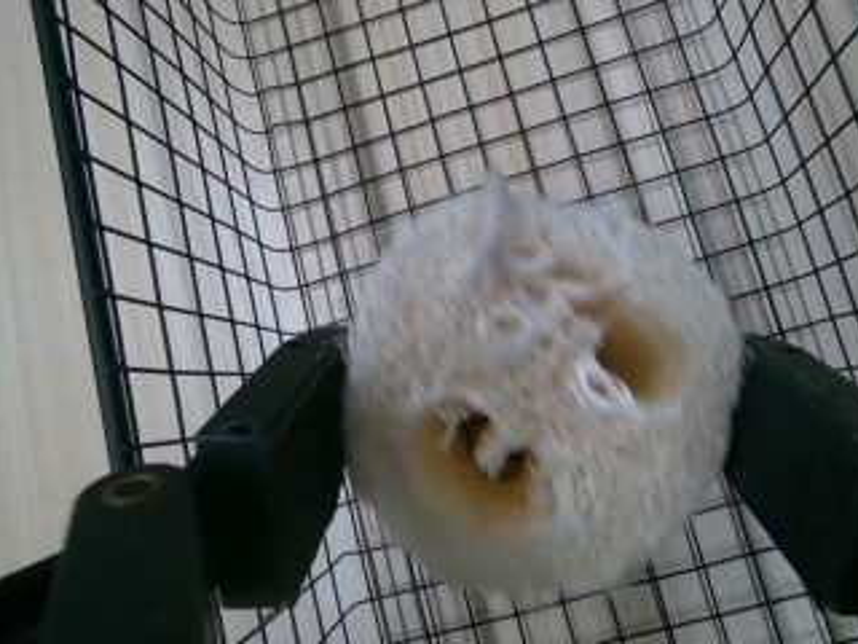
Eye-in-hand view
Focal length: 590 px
**How wide is the pale loofah sponge located at (545, 342) from the gripper's point of view (millimeters)? Number only.**
50

**Camera-to-pale loofah sponge located at (545, 342) range (millimeters)? Number only.**
70

